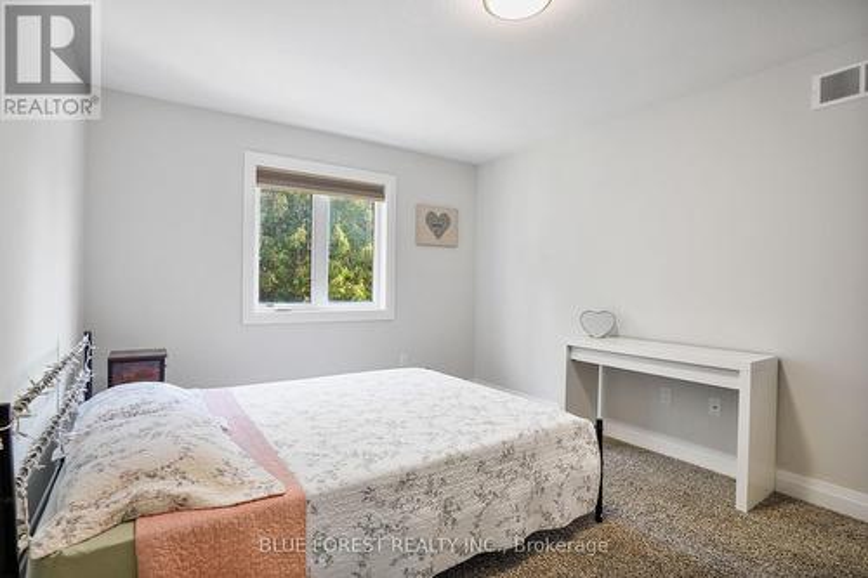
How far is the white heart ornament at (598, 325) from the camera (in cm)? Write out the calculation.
Opposite edges: (579, 323), (617, 323)
Real size ≈ 28.6 cm
Apparent size = 617 − 579 = 38 px
Focal length ≈ 450 px
Distance from the camera = focal length × real size ÷ apparent size = 450 × 28.6 ÷ 38 = 338.7 cm
